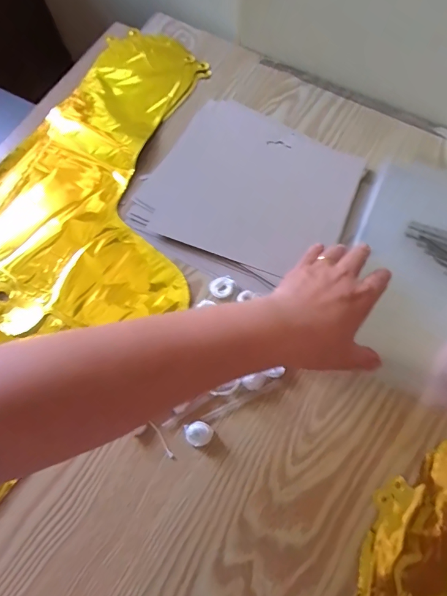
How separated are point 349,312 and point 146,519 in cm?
23.6

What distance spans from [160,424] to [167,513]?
0.231 ft

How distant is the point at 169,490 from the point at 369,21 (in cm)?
66.1

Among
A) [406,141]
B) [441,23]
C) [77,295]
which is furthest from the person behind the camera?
[441,23]

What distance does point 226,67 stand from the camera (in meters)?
0.494

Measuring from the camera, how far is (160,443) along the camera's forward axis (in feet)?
1.079

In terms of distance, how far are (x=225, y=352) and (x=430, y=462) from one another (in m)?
0.205

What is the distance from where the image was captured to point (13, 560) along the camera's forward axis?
1.002 ft

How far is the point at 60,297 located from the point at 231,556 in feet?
0.938

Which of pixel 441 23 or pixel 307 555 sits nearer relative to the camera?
pixel 307 555

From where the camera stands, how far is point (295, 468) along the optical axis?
1.035 feet

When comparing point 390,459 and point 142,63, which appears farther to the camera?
point 142,63

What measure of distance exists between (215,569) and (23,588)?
0.509 feet

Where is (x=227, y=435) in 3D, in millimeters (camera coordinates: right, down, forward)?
(3, 121, 328)

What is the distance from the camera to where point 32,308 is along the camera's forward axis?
1.249 feet

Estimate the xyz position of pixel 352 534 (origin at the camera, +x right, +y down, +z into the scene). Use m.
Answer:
(0.102, 0.188, 0.296)

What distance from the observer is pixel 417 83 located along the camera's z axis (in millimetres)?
605

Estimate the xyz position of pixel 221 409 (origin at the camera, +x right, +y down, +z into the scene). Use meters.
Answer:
(-0.001, 0.101, 0.336)

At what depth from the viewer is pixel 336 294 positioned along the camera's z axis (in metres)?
0.284

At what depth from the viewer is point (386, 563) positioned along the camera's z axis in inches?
11.27

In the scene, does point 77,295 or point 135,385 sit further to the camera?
point 77,295

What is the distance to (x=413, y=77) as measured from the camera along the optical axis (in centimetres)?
59.9

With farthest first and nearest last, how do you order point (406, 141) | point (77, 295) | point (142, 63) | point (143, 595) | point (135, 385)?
point (142, 63), point (406, 141), point (77, 295), point (143, 595), point (135, 385)
